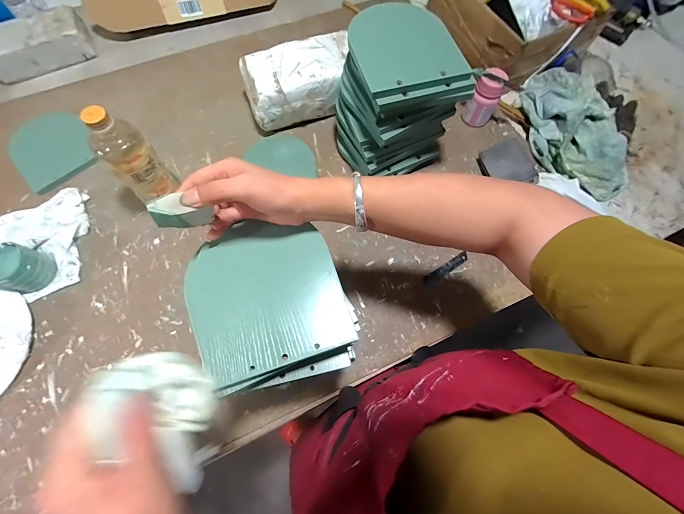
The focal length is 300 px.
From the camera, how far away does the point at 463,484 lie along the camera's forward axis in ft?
0.68

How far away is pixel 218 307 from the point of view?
306mm

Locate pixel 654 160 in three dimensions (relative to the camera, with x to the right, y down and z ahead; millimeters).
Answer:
(643, -199, 626)

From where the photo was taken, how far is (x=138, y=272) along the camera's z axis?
53.9 centimetres

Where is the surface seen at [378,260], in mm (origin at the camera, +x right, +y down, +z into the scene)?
(66, 6, 549)

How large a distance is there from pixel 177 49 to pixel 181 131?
10.03 inches

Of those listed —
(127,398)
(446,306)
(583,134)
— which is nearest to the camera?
(127,398)

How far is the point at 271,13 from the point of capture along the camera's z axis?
0.81 meters

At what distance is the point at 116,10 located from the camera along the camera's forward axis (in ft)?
2.39

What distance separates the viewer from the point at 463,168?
0.63 m

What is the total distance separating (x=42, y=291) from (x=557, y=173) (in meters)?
0.95

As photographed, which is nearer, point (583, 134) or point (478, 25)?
point (583, 134)

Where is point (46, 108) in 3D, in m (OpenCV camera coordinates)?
(-0.672, -0.337, 0.693)

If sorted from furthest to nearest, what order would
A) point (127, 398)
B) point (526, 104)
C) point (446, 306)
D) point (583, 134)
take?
point (526, 104)
point (583, 134)
point (446, 306)
point (127, 398)

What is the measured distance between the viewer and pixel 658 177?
609 mm

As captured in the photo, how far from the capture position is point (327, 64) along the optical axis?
583 millimetres

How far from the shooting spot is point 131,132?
0.44m

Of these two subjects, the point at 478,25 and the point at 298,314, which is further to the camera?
the point at 478,25

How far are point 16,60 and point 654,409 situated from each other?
115.4 cm

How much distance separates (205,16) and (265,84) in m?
0.40

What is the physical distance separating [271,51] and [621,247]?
63.4cm

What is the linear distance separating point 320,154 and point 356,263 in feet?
0.85

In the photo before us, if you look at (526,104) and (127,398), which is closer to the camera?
(127,398)
